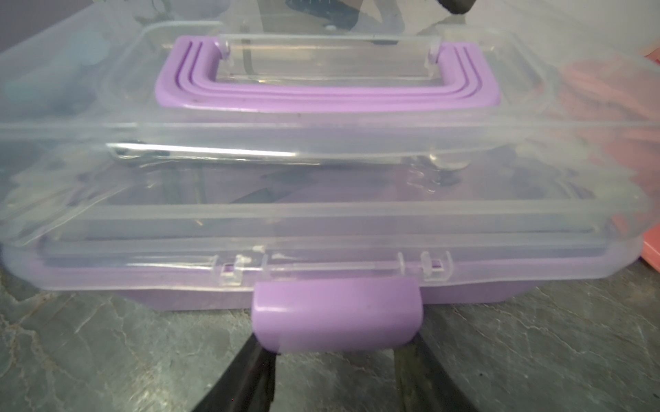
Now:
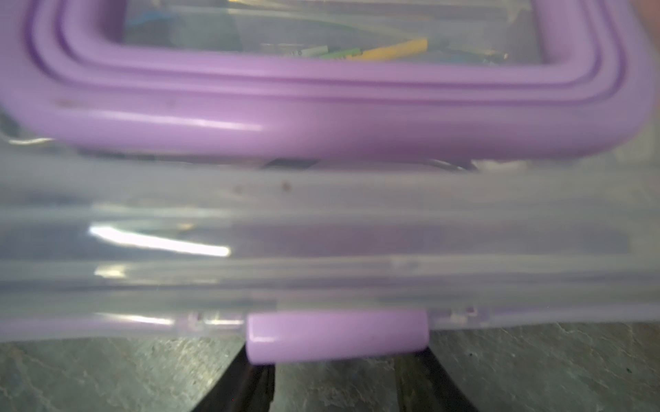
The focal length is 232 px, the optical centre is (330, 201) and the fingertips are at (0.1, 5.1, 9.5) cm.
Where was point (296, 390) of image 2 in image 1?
[305, 409]
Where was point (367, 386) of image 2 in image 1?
[377, 405]
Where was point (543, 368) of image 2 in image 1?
[560, 391]
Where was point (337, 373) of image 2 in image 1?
[346, 391]
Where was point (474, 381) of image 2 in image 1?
[489, 403]
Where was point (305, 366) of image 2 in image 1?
[313, 383]
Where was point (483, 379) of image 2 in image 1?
[498, 401]
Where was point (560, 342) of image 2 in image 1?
[573, 363]
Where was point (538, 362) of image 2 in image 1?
[553, 384]
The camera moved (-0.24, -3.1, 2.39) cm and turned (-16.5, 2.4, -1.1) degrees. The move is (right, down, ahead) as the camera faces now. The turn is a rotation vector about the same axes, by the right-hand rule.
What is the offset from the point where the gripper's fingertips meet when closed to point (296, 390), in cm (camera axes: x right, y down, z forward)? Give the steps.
Same point in image 1: (305, 409)
Lens distortion: small
Without the rotation = (305, 409) rotated by (16.5, -2.4, 1.1) degrees = (298, 311)
Parallax in y = 311 - 390 = -79 px
Pixels from centre = 311 - 201 = 110 px
Depth = (focal length * move down - pixels from centre * move ahead) / parallax = (232 * (-3.1) - 110 * 2.39) / (-79) = (-719.2 - 262.9) / (-79) = -982.1 / (-79) = 12.4 cm
Right of the camera ≈ -1.8 cm
Down from the camera ≈ 9.5 cm
Offset = (right, down, depth) - fingertips = (-1.8, 9.5, 12.4) - (0.1, 5.1, 9.5) = (-1.9, 4.4, 2.9) cm
Between the fingers? no
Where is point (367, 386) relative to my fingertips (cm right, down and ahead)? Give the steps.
Same point in image 1: (377, 405)
Lens distortion: small
Without the rotation = (377, 405) rotated by (16.5, -2.4, 1.1) degrees = (357, 308)
Parallax in y = 308 - 386 = -78 px
Pixels from centre = 308 - 201 = 107 px
Depth = (focal length * move down - pixels from centre * move ahead) / parallax = (232 * (-3.1) - 107 * 2.39) / (-78) = (-719.2 - 255.73) / (-78) = -974.93 / (-78) = 12.5 cm
Right of the camera ≈ 2.0 cm
Down from the camera ≈ 9.3 cm
Offset = (right, down, depth) - fingertips = (2.0, 9.3, 12.5) - (0.1, 5.1, 9.5) = (1.9, 4.2, 3.0) cm
Between the fingers? no
